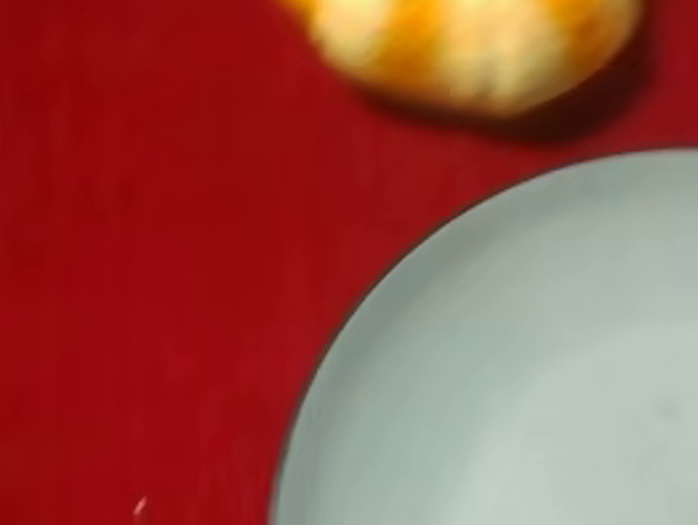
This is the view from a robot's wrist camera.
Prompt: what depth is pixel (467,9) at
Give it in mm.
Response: Approximately 434 millimetres.

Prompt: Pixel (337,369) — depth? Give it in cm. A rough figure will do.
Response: Approximately 41 centimetres.

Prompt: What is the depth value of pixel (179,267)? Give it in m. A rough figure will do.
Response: Approximately 0.44 metres.

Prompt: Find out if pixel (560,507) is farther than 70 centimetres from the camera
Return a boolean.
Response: False

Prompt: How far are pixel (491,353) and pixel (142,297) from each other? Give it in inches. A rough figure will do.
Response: Approximately 4 inches.

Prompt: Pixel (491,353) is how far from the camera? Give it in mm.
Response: Approximately 422 millimetres.

